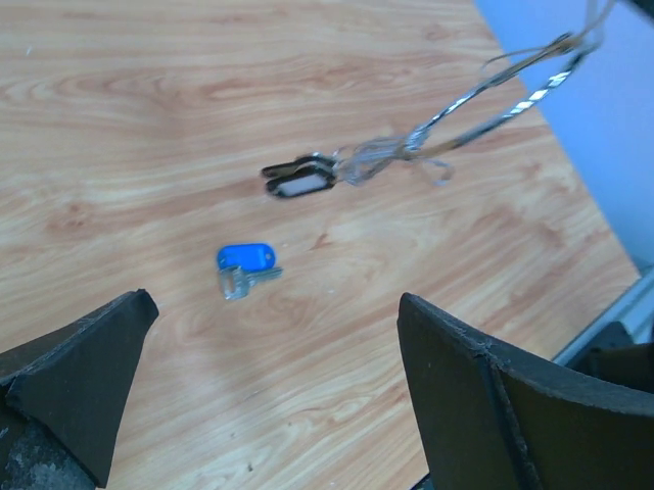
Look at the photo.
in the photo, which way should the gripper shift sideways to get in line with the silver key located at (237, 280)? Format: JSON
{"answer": "left"}
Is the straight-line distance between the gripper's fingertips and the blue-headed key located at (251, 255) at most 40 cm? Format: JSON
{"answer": true}
